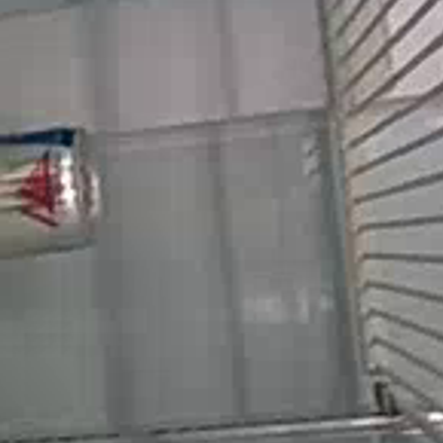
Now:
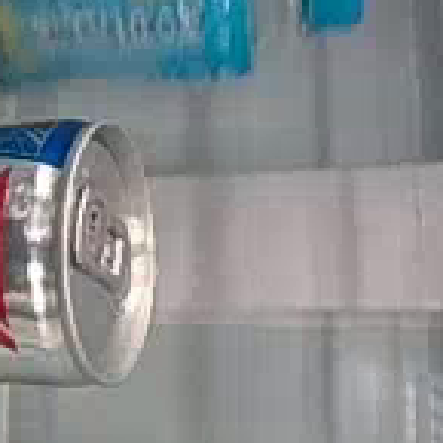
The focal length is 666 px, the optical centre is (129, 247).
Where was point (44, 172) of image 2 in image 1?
moved
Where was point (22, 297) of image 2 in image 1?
moved
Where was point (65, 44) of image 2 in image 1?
out of view
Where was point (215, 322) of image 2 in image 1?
[112, 143]
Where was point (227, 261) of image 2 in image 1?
[118, 83]
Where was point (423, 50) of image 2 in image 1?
out of view
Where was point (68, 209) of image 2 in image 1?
moved
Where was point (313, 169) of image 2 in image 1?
out of view
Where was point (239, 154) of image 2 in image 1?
out of view
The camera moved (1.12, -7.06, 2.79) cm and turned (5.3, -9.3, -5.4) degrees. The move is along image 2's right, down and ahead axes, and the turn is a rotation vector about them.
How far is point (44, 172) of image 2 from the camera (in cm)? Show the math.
Same point in image 1: it moved, so can't triangulate
Depth by eye ≈ 12.1 cm
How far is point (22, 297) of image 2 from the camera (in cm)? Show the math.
Same point in image 1: it moved, so can't triangulate
Depth by eye ≈ 11.7 cm
